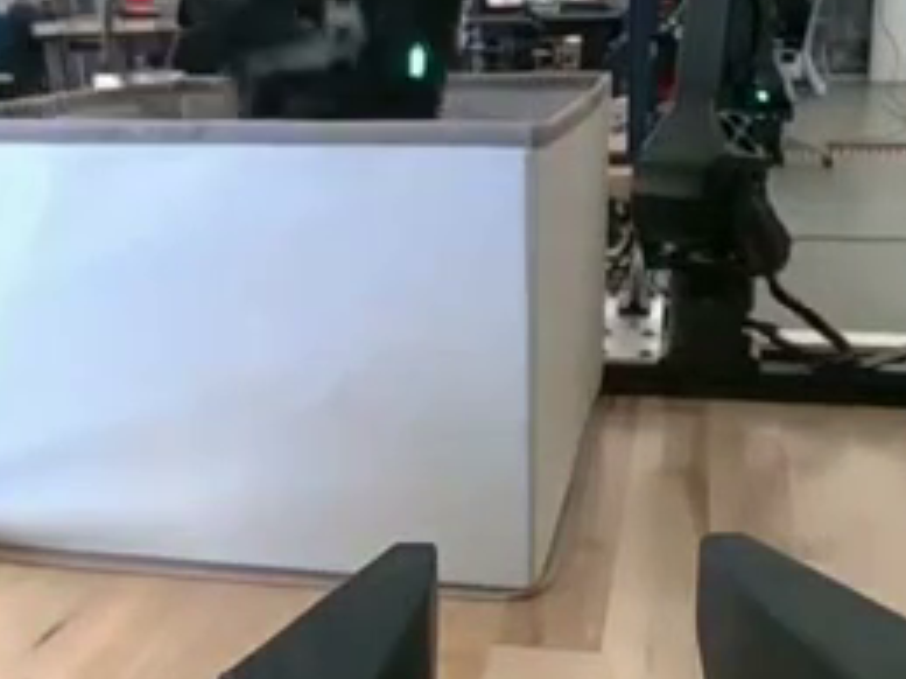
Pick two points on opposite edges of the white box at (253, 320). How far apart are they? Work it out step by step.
Real span ≈ 20.6 cm
Opposite edges: (253, 120), (253, 568)
Span in the image = 568 - 120 = 448 px
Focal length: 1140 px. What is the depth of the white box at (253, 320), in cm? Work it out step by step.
Depth = focal length * real span / span in the image = 1140 * 20.6 / 448 = 52.4 cm
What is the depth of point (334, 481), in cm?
50.9
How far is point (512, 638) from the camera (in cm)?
48.1
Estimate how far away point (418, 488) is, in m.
0.504
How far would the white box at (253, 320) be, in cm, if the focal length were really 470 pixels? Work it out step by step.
Depth = focal length * real span / span in the image = 470 * 20.6 / 448 = 21.6 cm
